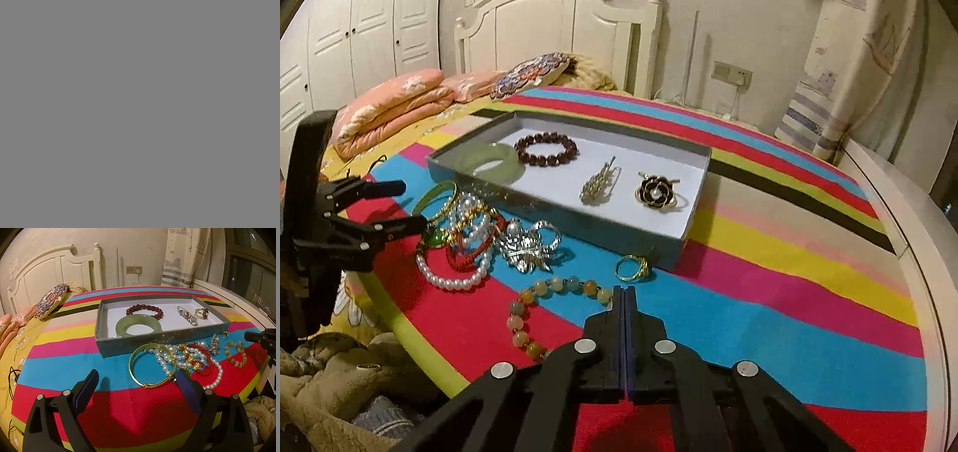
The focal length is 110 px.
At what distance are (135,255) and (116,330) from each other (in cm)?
113.1

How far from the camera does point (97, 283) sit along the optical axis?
966mm

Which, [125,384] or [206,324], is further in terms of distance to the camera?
[206,324]

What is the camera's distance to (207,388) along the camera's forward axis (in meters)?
0.10

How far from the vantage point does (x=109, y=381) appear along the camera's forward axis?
0.12 metres

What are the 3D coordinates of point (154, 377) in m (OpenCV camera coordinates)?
(0.021, 0.047, 0.127)

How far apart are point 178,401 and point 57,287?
105.3 cm

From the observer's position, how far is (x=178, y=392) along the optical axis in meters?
0.11

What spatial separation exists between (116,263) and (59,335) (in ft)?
3.43

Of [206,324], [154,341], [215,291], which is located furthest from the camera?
[215,291]

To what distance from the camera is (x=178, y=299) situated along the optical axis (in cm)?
30.6

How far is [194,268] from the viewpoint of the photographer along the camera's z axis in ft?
1.91

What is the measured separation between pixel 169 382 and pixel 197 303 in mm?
287

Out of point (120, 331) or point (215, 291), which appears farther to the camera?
point (215, 291)

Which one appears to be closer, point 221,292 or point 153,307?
point 153,307

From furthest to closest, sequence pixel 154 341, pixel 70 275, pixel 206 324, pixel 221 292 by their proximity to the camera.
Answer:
pixel 70 275
pixel 221 292
pixel 206 324
pixel 154 341

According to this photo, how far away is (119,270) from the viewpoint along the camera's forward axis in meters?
0.97

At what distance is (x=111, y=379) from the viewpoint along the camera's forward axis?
0.12m

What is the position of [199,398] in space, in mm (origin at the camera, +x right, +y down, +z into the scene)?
(45, 43, 61)

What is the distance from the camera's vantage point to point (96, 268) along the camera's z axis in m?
0.85

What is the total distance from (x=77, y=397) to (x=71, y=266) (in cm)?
125.0

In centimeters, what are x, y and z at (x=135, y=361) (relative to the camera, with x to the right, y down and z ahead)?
(-0.3, 3.0, 14.7)

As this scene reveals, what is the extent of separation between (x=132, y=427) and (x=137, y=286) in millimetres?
554
